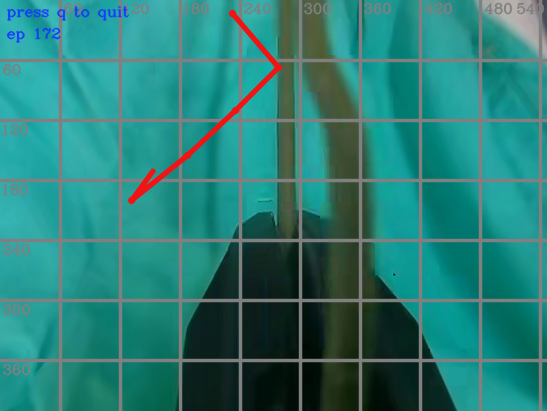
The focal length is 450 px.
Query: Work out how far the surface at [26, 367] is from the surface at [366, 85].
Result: roughly 181 millimetres
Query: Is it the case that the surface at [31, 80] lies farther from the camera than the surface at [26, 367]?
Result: yep
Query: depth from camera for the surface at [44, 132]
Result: roughly 188 millimetres
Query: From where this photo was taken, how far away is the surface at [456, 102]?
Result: roughly 205 millimetres
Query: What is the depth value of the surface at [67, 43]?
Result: roughly 207 millimetres
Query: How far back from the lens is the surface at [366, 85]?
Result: roughly 216 millimetres
